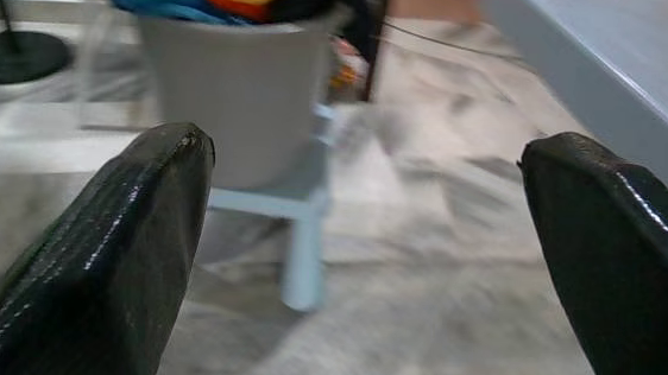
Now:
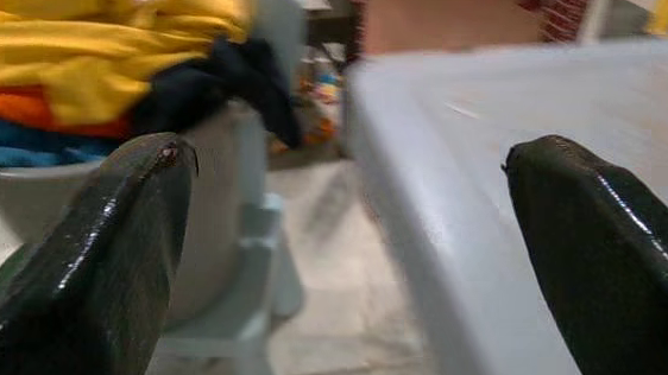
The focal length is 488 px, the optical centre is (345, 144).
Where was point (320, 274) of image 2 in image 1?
[344, 190]
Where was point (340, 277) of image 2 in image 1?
[361, 193]
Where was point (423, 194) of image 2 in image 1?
[554, 14]
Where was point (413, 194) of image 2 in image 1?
[548, 14]
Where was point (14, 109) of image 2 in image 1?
out of view
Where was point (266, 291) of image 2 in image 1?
[325, 174]
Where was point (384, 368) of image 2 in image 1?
[397, 263]
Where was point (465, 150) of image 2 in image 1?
[571, 1]
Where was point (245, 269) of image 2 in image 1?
[307, 157]
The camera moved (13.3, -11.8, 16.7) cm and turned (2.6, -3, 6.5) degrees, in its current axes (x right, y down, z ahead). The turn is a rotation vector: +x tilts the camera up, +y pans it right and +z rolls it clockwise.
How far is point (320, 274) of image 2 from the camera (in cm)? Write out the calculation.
In image 1: (344, 190)
Lens distortion: small
Corrected for the turn = (344, 190) rotated by (-2.6, 3, -6.5) degrees = (376, 211)
Parallax in y = 211 - 274 = -63 px
Pixels from centre = 211 - 144 = 67 px
Depth = (focal length * move down - pixels from centre * move ahead) / parallax = (488 * (-11.8) - 67 * 16.7) / (-63) = (-5758.4 - 1118.9) / (-63) = -6877.3 / (-63) = 109.2 cm
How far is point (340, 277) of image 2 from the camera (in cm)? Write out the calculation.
In image 1: (361, 193)
Lens distortion: small
Corrected for the turn = (361, 193) rotated by (-2.6, 3, -6.5) degrees = (394, 212)
Parallax in y = 212 - 277 = -65 px
Pixels from centre = 212 - 144 = 68 px
Depth = (focal length * move down - pixels from centre * move ahead) / parallax = (488 * (-11.8) - 68 * 16.7) / (-65) = (-5758.4 - 1135.6) / (-65) = -6894 / (-65) = 106.1 cm
